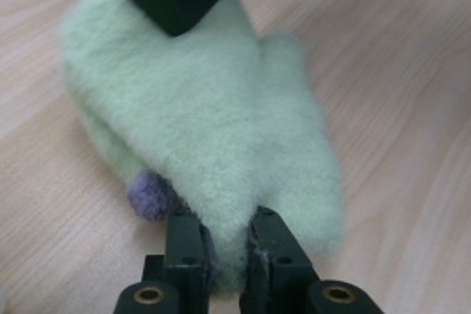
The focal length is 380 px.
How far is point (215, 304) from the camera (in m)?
0.108
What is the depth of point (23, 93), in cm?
15.3
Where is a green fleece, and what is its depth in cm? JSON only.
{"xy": [213, 129], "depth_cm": 9.7}
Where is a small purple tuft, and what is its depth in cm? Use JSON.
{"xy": [149, 196], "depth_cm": 10.4}
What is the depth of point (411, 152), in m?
0.156
